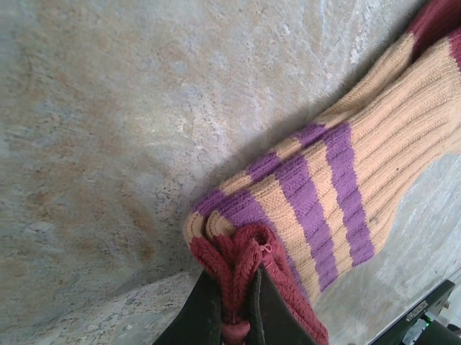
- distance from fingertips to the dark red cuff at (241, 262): 0.018 meters.
